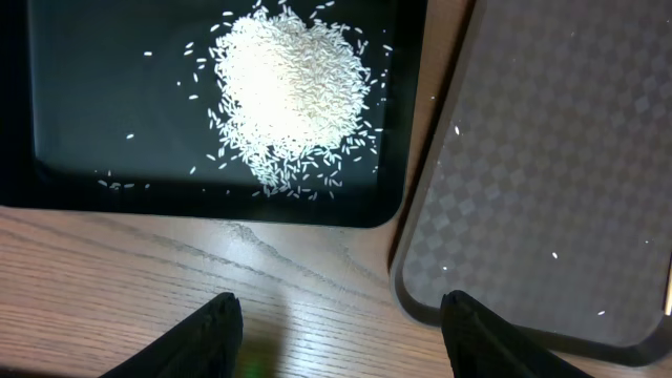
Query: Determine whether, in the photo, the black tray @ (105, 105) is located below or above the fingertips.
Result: above
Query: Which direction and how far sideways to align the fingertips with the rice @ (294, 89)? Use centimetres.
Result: left 3.2 cm
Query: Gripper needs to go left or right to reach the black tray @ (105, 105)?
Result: left
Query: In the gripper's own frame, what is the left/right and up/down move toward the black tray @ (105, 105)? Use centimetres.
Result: left 16.5 cm / up 2.0 cm
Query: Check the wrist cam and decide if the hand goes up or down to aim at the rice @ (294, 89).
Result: up
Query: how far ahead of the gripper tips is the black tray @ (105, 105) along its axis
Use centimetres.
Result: 17.0 cm
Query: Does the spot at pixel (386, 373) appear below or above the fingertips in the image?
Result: below
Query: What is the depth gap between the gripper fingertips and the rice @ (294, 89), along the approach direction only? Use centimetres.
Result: 18.8 cm
